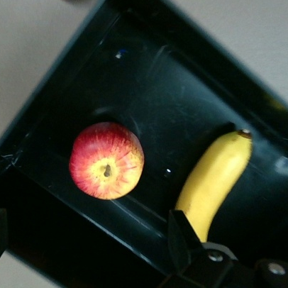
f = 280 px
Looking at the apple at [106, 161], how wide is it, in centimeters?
Probably around 6.7 cm.

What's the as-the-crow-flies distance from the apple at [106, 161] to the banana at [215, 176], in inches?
~4.5 in

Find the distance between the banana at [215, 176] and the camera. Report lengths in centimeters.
Roughly 27.4 cm.

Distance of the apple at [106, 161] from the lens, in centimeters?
The apple at [106, 161] sits about 24.7 cm away.

